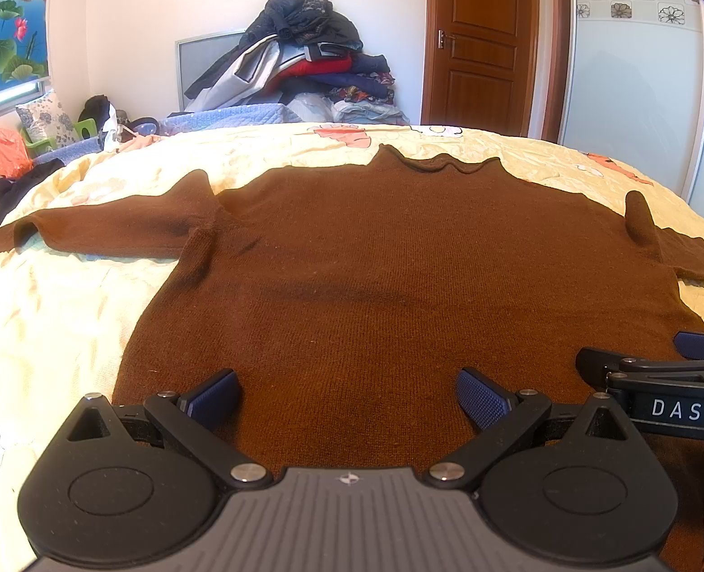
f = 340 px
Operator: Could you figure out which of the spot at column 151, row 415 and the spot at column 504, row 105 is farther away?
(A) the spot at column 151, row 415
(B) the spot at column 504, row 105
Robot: B
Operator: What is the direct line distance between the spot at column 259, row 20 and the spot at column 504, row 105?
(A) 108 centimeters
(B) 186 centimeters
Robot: B
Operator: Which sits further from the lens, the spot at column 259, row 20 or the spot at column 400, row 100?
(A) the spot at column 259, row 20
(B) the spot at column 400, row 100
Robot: B
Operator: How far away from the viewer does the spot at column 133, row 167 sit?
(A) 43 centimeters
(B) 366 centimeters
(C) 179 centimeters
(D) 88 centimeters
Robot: A
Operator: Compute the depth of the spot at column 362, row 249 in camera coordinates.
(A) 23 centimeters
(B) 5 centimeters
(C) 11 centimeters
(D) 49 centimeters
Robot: A
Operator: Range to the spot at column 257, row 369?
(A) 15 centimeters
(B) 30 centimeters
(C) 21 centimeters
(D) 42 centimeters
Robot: A
